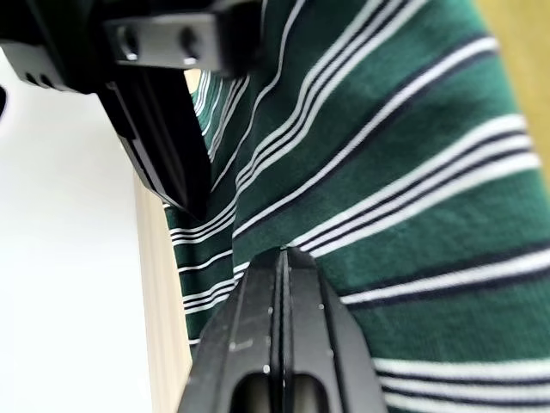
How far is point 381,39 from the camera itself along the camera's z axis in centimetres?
7.3

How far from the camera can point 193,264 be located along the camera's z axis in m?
0.162

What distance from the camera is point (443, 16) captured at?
6.3 centimetres

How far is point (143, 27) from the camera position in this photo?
3.34 inches

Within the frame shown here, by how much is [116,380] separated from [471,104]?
657 mm

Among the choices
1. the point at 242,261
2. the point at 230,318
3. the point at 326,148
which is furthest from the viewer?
the point at 242,261

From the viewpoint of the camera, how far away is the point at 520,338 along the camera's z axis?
6.1cm

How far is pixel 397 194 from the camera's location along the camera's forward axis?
7.6 cm

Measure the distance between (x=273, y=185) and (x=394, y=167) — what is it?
0.044m

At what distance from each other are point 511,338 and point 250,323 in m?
0.063

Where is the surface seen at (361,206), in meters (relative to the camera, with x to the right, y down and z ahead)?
(0.026, -0.006, 0.083)

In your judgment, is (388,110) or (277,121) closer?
(388,110)

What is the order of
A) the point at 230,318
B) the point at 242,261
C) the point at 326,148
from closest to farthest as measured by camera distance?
the point at 230,318 < the point at 326,148 < the point at 242,261

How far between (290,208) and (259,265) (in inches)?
1.00

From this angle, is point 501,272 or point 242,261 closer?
point 501,272

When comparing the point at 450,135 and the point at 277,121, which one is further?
the point at 277,121

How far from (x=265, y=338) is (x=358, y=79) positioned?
76 millimetres

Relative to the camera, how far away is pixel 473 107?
0.207ft

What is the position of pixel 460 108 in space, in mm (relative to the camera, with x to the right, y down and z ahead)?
(45, -29, 64)

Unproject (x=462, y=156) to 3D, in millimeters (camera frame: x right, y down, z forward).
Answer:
(47, -17, 66)

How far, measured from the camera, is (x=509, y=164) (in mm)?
61

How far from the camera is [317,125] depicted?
0.313 ft

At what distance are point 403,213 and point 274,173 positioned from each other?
0.048 meters
